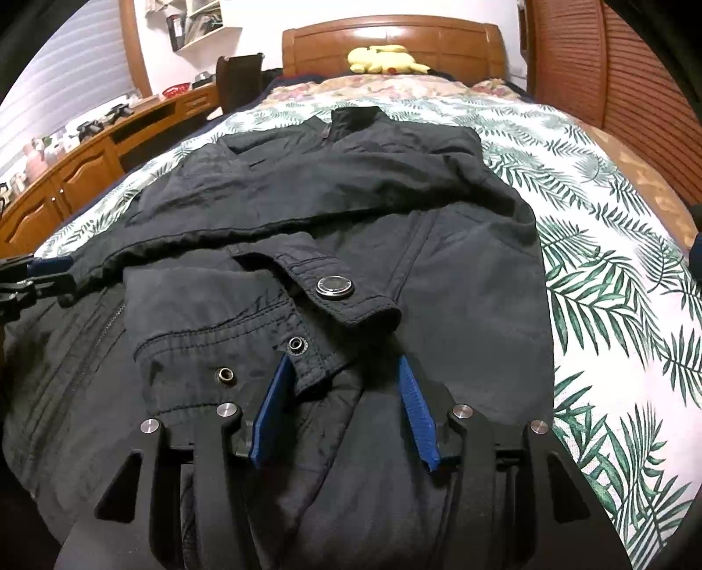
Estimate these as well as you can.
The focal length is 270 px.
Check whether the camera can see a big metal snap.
Yes.
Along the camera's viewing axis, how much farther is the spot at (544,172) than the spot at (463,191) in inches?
2.9 inches.
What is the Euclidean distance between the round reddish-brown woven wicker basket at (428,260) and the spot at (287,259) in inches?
I can't see the round reddish-brown woven wicker basket here.
